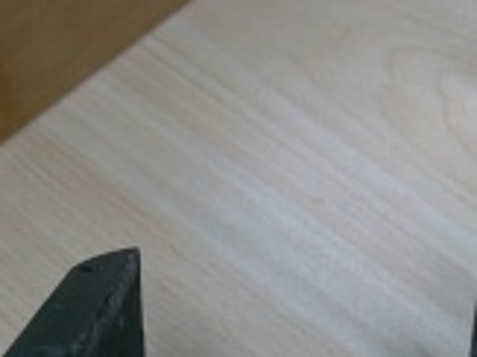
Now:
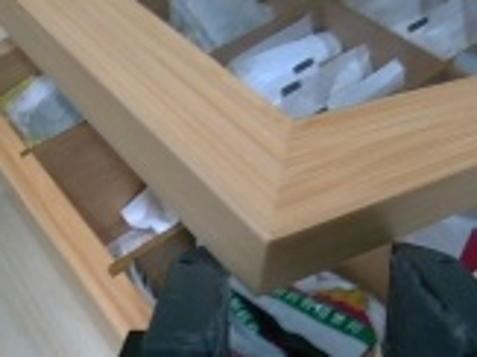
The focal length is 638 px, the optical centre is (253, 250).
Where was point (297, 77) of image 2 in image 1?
out of view
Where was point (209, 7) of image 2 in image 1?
out of view
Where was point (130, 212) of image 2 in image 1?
out of view
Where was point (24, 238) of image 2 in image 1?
out of view
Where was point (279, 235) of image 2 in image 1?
out of view
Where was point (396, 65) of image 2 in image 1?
out of view
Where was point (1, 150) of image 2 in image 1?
out of view
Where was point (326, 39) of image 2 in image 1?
out of view
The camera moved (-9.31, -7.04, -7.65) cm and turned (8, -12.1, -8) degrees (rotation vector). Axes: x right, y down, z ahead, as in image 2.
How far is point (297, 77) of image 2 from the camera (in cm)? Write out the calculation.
In image 1: out of view, so can't triangulate
Depth by eye ≈ 25.0 cm
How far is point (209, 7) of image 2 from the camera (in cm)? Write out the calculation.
In image 1: out of view, so can't triangulate
Depth by eye ≈ 26.8 cm
